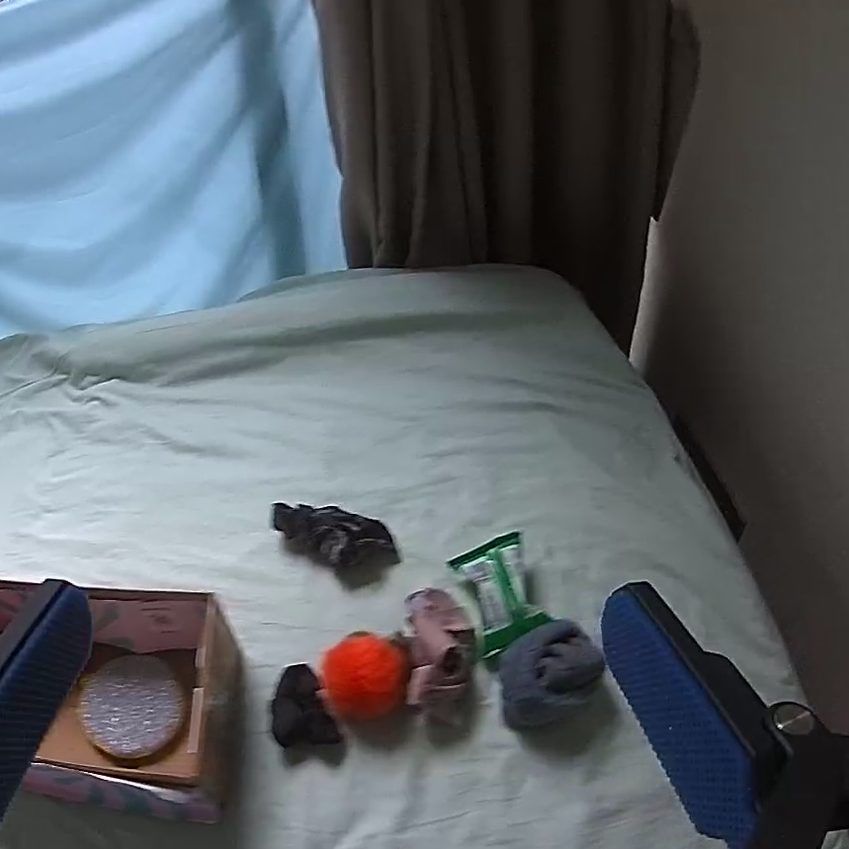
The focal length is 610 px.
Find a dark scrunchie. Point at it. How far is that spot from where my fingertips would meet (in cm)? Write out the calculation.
Where the fingertips would meet: at (345, 579), depth ~ 12.9 cm
Dark scrunchie: at (335, 528), depth ~ 58.2 cm
Ahead = object depth - fingertip depth = 58.2 - 12.9 = 45.3 cm
Right of the fingertips ~ -0.6 cm
Down from the fingertips ~ 7.6 cm
Distance = sqrt(ahead**2 + right**2 + down**2) = sqrt(45.3**2 + (-0.6)**2 + 7.6**2) = 45.9 cm
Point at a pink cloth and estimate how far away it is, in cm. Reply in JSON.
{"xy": [440, 645], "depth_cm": 46.1}
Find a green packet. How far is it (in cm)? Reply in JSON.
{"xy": [493, 581], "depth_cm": 51.8}
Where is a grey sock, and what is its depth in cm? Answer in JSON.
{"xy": [550, 670], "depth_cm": 41.2}
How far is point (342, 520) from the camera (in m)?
0.588
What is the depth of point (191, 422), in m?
0.765
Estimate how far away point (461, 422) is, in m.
0.711
